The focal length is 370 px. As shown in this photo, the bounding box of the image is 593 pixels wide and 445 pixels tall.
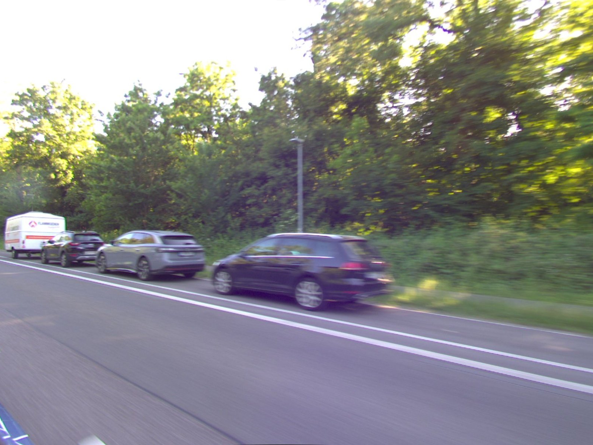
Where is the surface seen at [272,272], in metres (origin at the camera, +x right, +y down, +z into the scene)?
(-0.51, 1.01, 7.79)

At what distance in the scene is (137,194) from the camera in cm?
2503

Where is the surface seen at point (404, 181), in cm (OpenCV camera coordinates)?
(489, -182, 1688)

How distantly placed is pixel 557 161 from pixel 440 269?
7.36 metres

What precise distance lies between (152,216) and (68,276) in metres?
13.9

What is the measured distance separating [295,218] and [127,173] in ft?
37.6

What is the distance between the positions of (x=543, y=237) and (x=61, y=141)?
44410 millimetres

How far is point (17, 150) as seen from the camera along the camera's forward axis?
1504 inches

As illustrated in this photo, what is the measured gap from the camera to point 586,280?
9.94 m

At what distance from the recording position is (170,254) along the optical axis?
1083 centimetres

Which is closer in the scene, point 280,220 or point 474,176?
point 474,176

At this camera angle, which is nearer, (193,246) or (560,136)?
(193,246)

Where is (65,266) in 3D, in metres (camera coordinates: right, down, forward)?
(-9.53, 1.74, 14.89)

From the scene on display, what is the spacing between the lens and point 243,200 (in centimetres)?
2142

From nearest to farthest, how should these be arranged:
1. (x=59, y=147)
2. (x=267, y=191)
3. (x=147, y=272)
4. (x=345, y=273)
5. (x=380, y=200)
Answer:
(x=345, y=273)
(x=147, y=272)
(x=380, y=200)
(x=267, y=191)
(x=59, y=147)

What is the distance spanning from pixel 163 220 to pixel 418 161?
1667 centimetres

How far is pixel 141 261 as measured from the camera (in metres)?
11.1

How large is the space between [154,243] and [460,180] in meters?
14.1

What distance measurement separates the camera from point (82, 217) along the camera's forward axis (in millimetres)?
39642

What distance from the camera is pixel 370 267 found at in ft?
22.6

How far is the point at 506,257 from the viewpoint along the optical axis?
36.6 feet

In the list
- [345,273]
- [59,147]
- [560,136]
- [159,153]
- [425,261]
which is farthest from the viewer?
[59,147]
